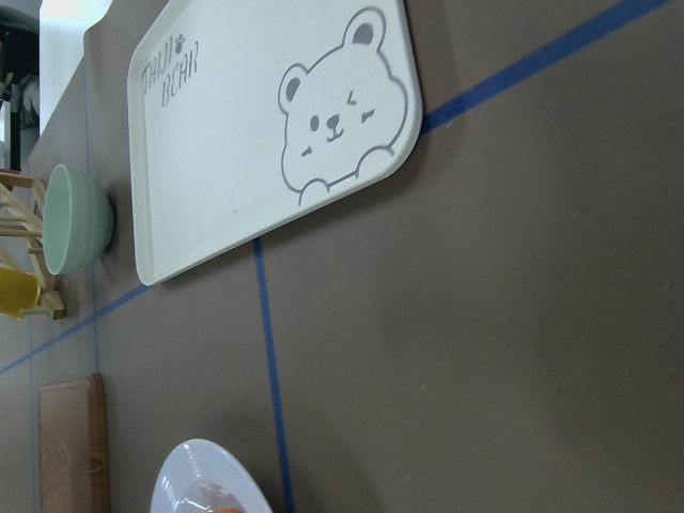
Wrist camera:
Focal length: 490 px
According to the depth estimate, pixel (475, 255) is 23.5 cm from the camera.
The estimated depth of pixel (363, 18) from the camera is 29.6 cm.
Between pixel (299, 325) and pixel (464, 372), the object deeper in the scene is pixel (299, 325).
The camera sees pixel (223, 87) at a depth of 41.7 cm.
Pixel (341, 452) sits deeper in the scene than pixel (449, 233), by 4.9 cm.
